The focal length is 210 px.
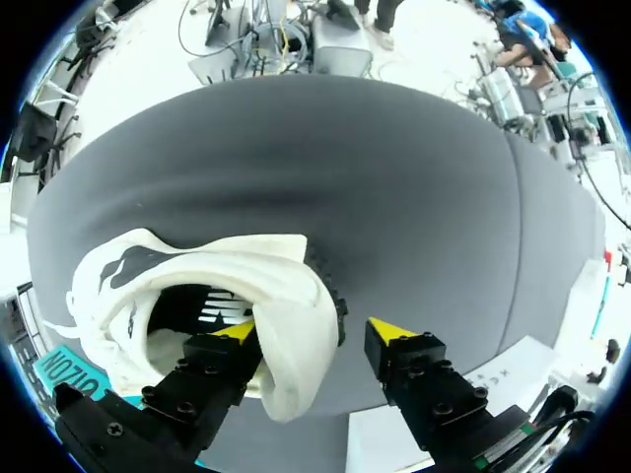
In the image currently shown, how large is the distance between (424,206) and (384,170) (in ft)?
0.163

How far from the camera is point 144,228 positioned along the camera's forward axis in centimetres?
14.9

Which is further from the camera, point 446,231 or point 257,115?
point 446,231

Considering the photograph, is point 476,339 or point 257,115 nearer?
point 257,115

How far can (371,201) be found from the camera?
0.164 m

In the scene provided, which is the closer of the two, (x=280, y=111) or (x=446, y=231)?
(x=280, y=111)

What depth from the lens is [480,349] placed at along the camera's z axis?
20.0 cm

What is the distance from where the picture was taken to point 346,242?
16.7cm

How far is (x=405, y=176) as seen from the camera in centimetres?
16.4

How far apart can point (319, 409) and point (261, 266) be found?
21.0 centimetres

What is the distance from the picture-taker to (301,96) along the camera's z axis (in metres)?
0.148

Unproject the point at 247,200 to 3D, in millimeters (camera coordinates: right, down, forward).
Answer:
(-55, -33, 156)

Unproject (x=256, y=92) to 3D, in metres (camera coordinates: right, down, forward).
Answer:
(-0.054, -0.134, 0.144)

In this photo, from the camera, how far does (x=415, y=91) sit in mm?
156

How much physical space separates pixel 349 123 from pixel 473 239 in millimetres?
174

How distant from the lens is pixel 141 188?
144 millimetres

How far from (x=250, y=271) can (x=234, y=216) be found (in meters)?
0.085

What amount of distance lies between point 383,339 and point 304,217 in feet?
0.349

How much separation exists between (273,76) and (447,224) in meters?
0.216

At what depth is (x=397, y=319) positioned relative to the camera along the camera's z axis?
17.9cm

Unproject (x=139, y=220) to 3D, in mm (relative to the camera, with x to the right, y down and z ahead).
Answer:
(-174, -22, 148)
